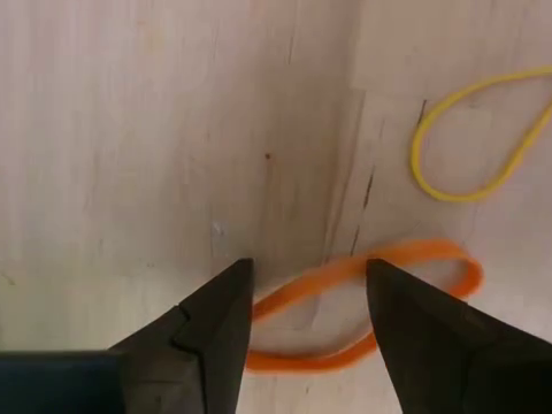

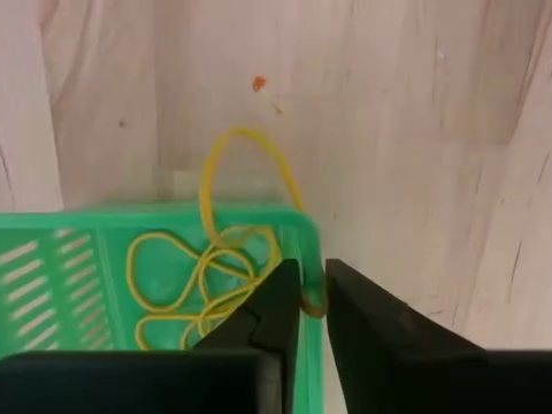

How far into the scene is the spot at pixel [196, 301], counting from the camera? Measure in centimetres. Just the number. 17.2
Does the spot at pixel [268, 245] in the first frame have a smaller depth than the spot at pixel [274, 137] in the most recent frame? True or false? true
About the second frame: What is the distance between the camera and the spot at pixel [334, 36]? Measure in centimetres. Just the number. 13.7
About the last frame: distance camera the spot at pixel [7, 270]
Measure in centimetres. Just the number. 13.9
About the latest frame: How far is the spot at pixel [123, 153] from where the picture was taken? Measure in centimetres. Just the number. 16.1
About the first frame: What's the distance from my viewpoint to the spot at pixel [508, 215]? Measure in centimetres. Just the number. 10.5
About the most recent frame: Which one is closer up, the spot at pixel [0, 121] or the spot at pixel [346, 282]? spot at pixel [346, 282]
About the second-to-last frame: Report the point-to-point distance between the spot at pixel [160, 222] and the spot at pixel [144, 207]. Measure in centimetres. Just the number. 0.6
